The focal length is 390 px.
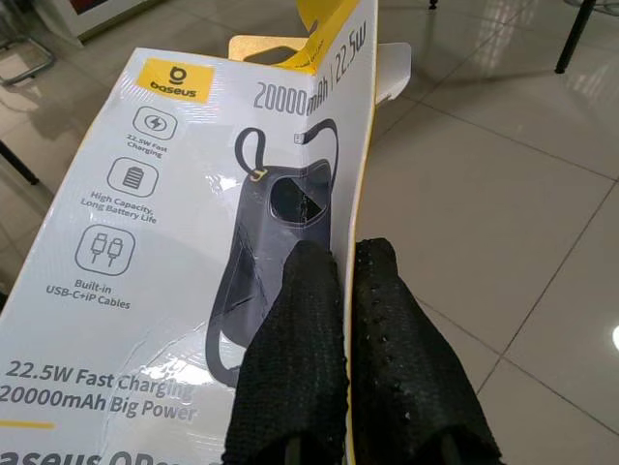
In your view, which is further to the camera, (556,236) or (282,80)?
(556,236)

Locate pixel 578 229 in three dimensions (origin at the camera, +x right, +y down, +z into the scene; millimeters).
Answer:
(587, -3, 844)

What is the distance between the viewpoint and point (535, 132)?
1002mm

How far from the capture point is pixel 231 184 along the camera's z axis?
12.9 centimetres

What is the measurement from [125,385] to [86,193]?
2.25 inches

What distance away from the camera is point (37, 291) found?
10.4 cm

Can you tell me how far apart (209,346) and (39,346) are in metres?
0.041

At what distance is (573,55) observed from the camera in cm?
115.9

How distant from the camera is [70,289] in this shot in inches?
4.16

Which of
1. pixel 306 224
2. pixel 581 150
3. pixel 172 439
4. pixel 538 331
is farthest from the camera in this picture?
pixel 581 150

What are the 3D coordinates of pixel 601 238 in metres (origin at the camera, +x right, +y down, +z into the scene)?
(0.621, 0.018, 0.825)

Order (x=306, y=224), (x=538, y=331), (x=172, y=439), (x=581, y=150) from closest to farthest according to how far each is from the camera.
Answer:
1. (x=172, y=439)
2. (x=306, y=224)
3. (x=538, y=331)
4. (x=581, y=150)

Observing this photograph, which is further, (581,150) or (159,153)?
(581,150)

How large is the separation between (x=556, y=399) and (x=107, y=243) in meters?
0.795

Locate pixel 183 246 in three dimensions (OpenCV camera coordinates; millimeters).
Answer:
(-37, 5, 118)

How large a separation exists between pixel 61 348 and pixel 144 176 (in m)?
0.054

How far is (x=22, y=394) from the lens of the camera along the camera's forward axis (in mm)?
93

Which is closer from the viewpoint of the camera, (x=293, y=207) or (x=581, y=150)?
(x=293, y=207)

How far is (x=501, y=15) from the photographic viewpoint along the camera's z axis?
1.315 m

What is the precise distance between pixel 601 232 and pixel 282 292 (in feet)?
3.250

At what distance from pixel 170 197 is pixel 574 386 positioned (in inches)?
31.68

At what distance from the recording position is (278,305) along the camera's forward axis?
2.67 inches

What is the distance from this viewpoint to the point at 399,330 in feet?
0.203
